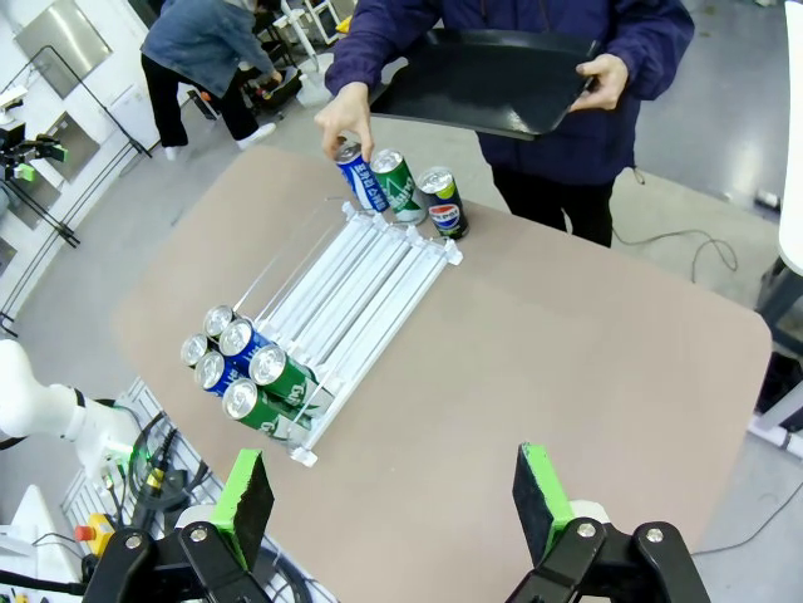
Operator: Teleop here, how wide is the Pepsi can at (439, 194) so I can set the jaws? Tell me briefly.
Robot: About 4.7 centimeters, judging by the image.
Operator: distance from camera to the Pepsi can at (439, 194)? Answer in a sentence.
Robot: That's 61.1 centimeters.
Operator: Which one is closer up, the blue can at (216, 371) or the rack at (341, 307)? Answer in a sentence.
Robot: The blue can is closer to the camera.
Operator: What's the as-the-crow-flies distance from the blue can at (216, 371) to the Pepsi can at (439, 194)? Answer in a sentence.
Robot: That's roughly 38.0 centimeters.
